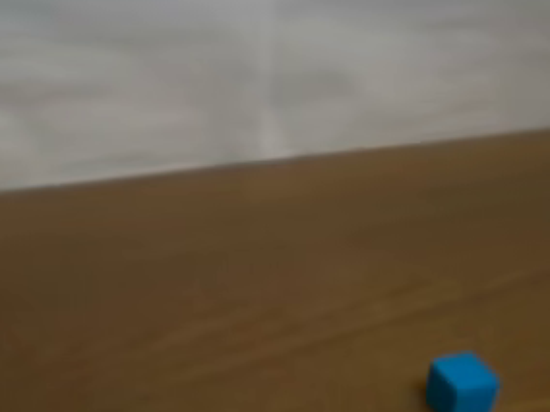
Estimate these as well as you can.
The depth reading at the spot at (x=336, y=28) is 65.9 cm.
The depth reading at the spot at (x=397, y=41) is 69.2 cm.
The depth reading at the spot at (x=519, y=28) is 74.0 cm.
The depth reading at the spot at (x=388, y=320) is 44.2 cm.
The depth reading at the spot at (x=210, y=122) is 65.2 cm.
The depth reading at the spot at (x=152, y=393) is 35.9 cm.
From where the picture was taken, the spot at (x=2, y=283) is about 44.8 cm away.
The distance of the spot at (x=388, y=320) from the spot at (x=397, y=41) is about 35.4 cm.
